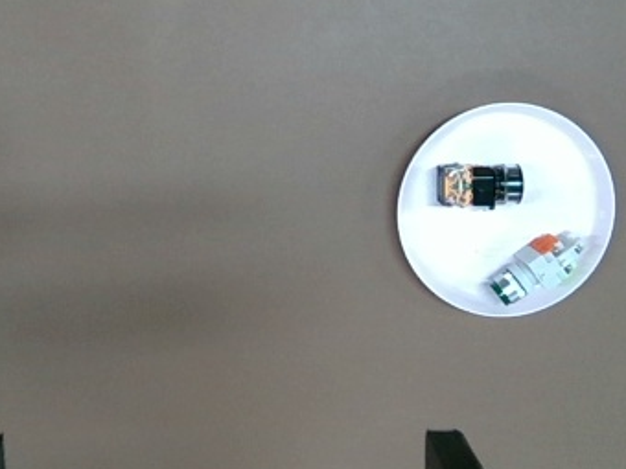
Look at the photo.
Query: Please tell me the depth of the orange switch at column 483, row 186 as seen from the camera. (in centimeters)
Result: The camera is 59.8 centimeters from the orange switch at column 483, row 186.
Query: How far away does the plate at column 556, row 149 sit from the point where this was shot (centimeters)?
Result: Depth: 62.1 centimeters.
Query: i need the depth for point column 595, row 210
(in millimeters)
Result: Estimated at 633 millimeters.
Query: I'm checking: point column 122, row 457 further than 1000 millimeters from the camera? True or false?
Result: False
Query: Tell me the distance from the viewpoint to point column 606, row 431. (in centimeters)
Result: About 68.0 centimeters from the camera.
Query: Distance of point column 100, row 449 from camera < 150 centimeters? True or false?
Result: True
